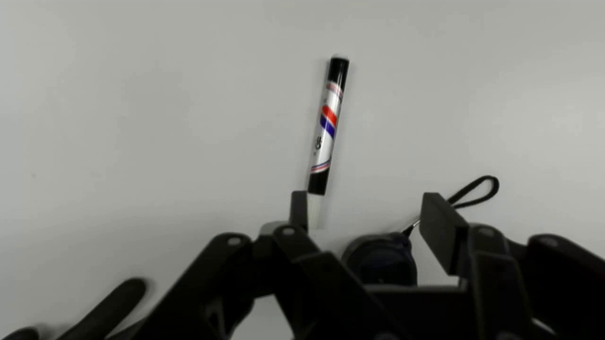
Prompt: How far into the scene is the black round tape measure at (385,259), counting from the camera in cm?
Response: 27.0 cm

